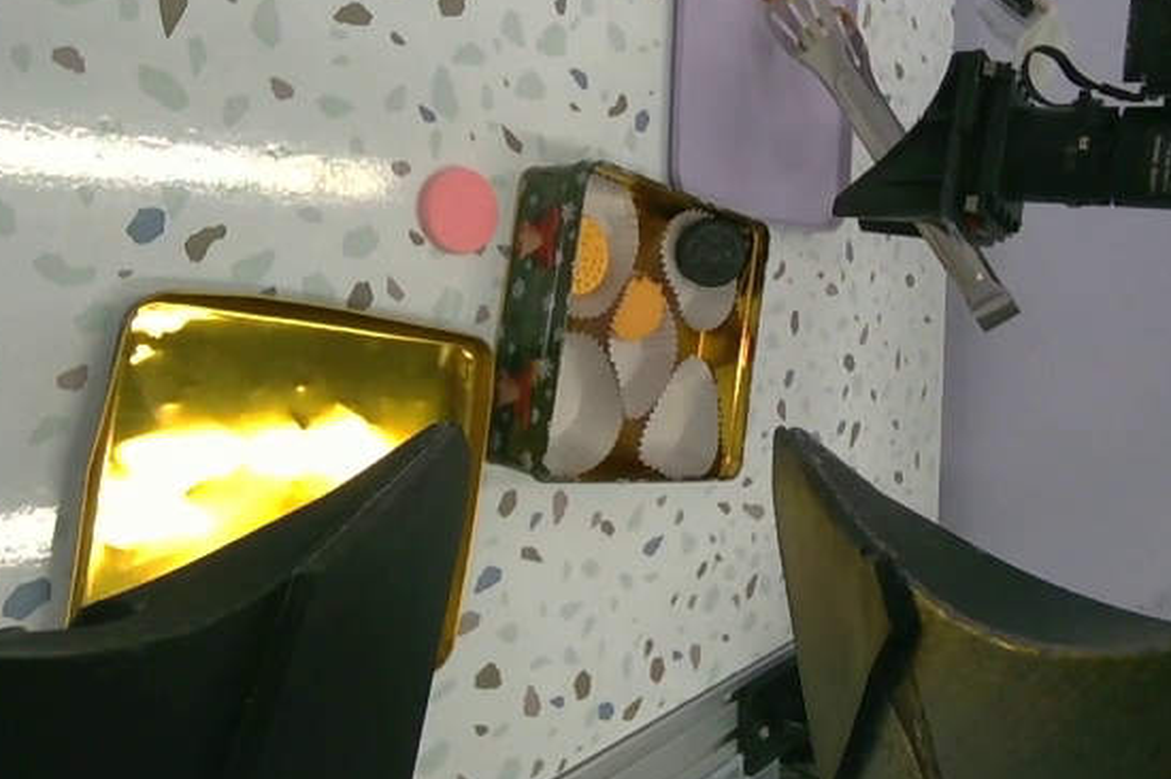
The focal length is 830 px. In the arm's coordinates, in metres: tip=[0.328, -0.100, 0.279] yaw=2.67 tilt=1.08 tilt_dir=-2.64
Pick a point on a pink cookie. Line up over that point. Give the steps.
Pink cookie: at (458, 203)
Going straight down, the gripper lands at: (155, 348)
Gap right in the image: about 0.140 m
Gap up in the image: about 0.067 m
Image right, in the arm's axes = (cos(yaw), sin(yaw)) = (cos(2.67), sin(2.67)) = (-0.891, 0.454)
Image up, in the arm's axes = (-sin(yaw), cos(yaw)) = (-0.454, -0.891)
Move = gap right * image right + gap up * image up = 0.140 * (-0.891, 0.454) + 0.067 * (-0.454, -0.891) = (-0.155, 0.004) m
Goal = tip + move = (0.328, -0.100) + (-0.155, 0.004) = (0.173, -0.096) m
Distance to move = sqrt((-0.155)^2 + 0.004^2) = 0.155 m
Lined up to begin with (within 0.02 m)? 0.155 >= 0.02, so no
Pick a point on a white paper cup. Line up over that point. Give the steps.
White paper cup: at (680, 441)
Going straight down, the gripper lands at: (155, 348)
Gap right in the image: about 0.287 m
Gap up in the image: about -0.075 m
Image right, in the arm's axes = (cos(yaw), sin(yaw)) = (cos(2.67), sin(2.67)) = (-0.891, 0.454)
Image up, in the arm's axes = (-sin(yaw), cos(yaw)) = (-0.454, -0.891)
Move = gap right * image right + gap up * image up = 0.287 * (-0.891, 0.454) + (-0.075) * (-0.454, -0.891) = (-0.222, 0.197) m
Goal = tip + move = (0.328, -0.100) + (-0.222, 0.197) = (0.106, 0.097) m
Distance to move = sqrt((-0.222)^2 + 0.197^2) = 0.297 m
Lined up to begin with (within 0.02 m)? 0.297 >= 0.02, so no
